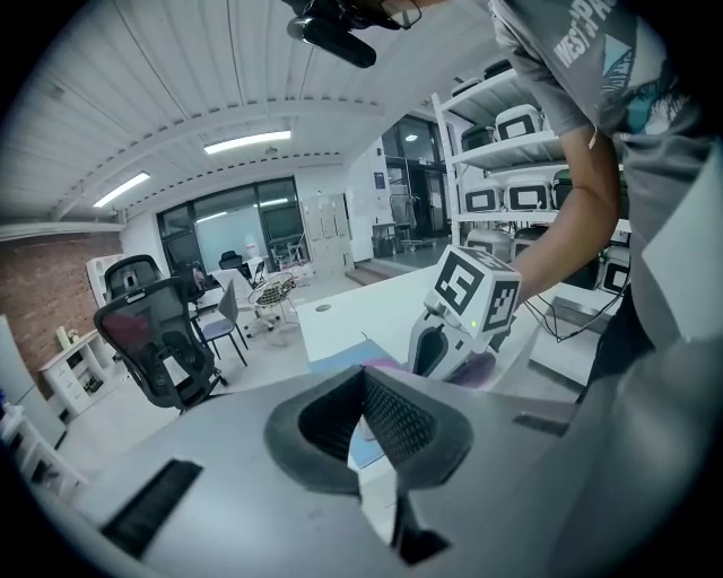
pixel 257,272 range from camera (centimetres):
279.5
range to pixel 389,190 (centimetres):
438.0
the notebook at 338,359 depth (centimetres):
32.8
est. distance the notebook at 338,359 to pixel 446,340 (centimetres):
21.6
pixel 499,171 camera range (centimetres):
107.7
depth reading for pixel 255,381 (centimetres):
123.8
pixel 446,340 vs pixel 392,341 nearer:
pixel 446,340
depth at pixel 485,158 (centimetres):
83.4
